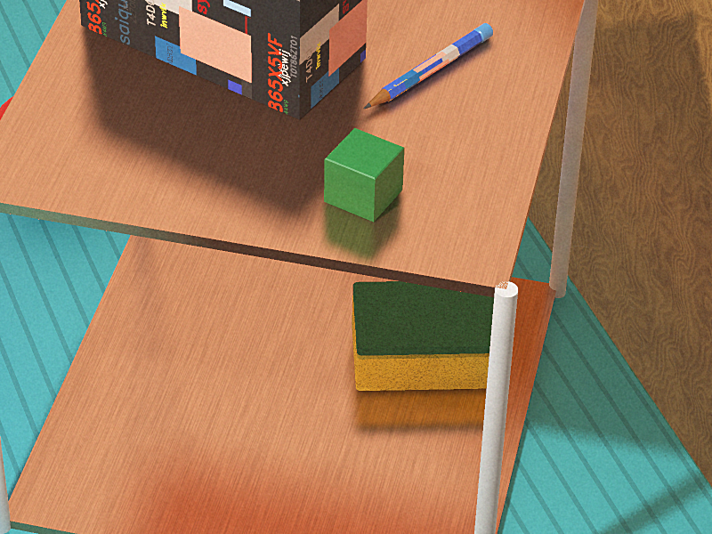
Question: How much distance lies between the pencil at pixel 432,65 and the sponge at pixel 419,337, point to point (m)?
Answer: 0.21 meters.

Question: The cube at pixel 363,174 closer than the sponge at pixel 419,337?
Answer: Yes.

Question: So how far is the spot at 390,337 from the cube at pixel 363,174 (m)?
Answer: 0.26 meters.

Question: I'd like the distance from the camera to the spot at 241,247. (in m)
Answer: 1.08 meters.

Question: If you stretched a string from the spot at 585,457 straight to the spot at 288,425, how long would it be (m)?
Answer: 0.17 meters.

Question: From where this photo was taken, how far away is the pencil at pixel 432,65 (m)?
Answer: 1.17 meters.

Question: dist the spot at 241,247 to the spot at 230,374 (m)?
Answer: 0.28 meters.

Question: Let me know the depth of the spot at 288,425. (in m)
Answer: 1.32 meters.

